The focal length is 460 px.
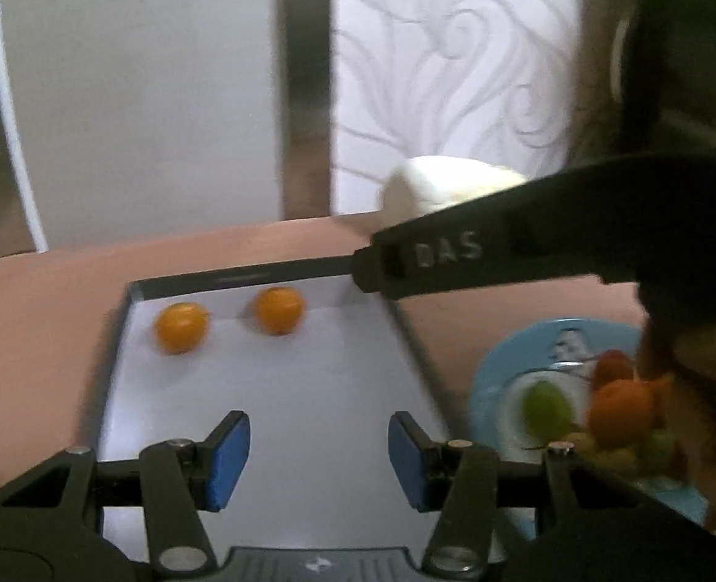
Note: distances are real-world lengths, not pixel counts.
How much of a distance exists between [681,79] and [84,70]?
853 mm

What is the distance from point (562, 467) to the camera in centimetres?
8.6

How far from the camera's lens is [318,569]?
0.177ft

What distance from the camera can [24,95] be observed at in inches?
12.90

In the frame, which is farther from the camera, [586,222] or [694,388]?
[694,388]

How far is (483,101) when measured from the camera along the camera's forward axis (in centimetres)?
58.3

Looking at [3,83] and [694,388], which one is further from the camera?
[3,83]

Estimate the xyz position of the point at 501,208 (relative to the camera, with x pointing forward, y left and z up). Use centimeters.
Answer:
(9.3, -3.0, 1.7)

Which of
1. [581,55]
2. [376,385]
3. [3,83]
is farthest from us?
[581,55]

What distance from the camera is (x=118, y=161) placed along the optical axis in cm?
40.5

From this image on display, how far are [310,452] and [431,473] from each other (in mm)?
142

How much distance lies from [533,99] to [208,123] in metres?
0.465

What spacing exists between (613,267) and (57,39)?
0.464 metres

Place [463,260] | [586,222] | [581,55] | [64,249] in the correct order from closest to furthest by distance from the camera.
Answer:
[586,222], [463,260], [64,249], [581,55]

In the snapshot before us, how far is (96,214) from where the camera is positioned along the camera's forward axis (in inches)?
16.62

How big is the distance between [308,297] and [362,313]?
0.040 m

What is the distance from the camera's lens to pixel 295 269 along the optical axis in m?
0.316

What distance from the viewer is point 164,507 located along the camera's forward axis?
0.070 meters

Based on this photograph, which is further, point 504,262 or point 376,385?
point 376,385

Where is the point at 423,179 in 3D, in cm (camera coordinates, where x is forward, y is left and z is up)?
(38.5, -5.7, 9.5)

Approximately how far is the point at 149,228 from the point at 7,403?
0.262 m

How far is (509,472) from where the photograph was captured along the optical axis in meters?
0.095

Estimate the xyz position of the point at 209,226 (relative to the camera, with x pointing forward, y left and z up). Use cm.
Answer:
(48.1, 16.0, 7.2)
